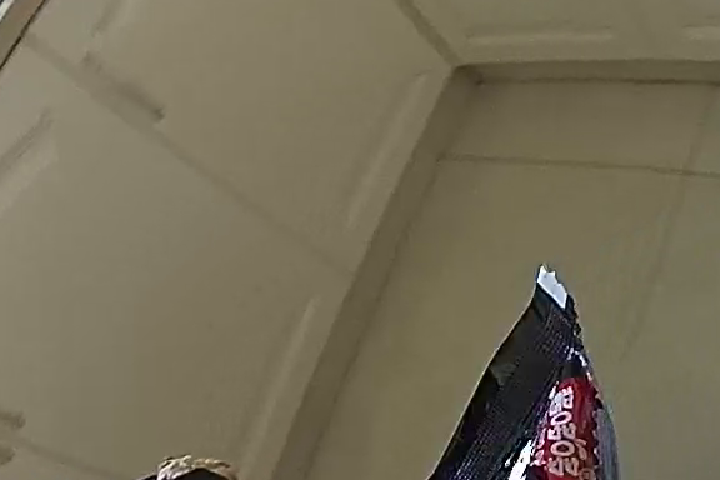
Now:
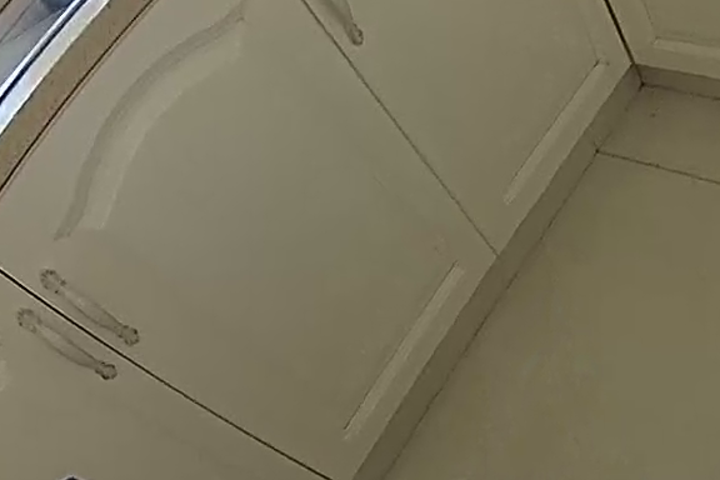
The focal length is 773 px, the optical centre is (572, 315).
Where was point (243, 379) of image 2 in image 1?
[127, 440]
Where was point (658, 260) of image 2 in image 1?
[504, 250]
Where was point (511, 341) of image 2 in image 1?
[385, 356]
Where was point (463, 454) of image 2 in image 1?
[357, 471]
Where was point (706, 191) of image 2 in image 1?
[542, 174]
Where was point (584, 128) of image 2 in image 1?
[417, 138]
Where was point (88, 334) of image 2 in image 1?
out of view
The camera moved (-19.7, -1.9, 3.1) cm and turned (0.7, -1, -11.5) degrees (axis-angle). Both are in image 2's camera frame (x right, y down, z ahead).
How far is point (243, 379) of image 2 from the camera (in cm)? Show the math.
Match in image 1: (127, 440)
Lens distortion: too large to triangulate
Depth by eye ≈ 86.8 cm
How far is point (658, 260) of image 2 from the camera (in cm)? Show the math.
Match in image 1: (504, 250)
Lens distortion: small
With the camera's turn undone = (504, 250) rotated by (-0.7, 1, 11.5) degrees = (531, 249)
Parallax in x = 531 − 658 = -127 px
Pixels from centre = 531 − 572 = -41 px
Depth = (focal length × move right − pixels from centre × move ahead) ÷ parallax = (773 × (-19.7) − (-41) × 3.1) ÷ (-127) = (-15228.1 − (-127.1)) ÷ (-127) = -15101 ÷ (-127) = 118.9 cm
